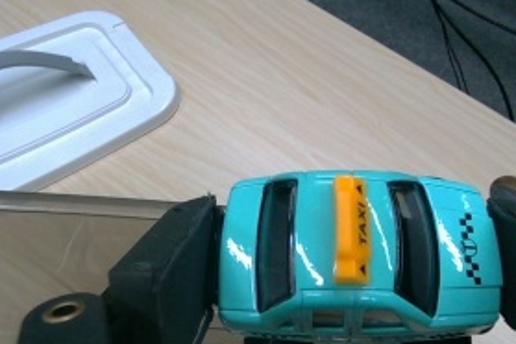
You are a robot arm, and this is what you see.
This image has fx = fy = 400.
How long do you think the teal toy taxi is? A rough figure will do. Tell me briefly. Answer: About 2in.
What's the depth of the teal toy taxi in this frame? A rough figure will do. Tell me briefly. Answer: Depth: 3in.
